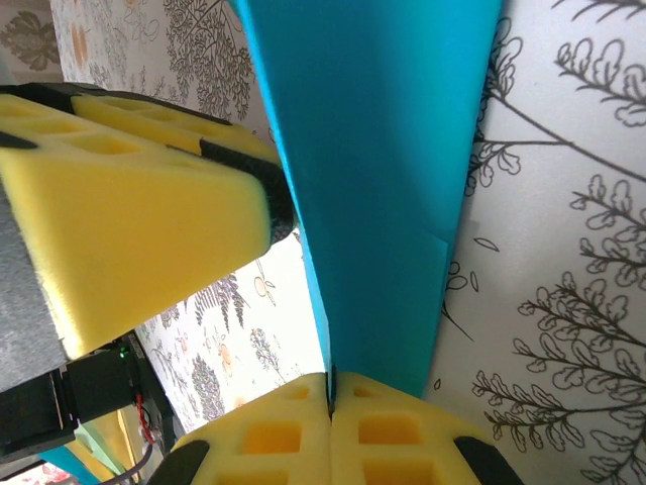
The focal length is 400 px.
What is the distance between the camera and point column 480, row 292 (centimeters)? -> ~7.4cm.
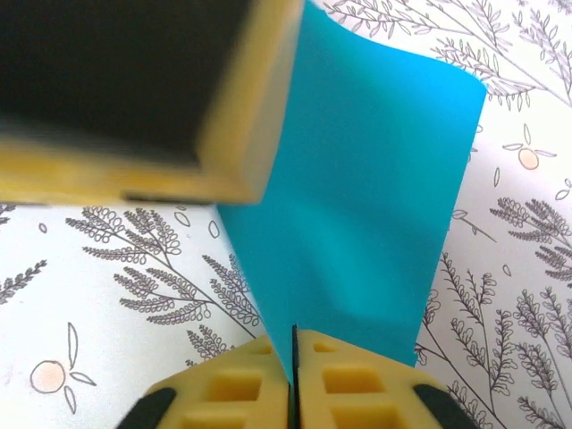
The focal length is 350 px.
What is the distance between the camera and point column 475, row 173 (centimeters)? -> ~13.2cm.
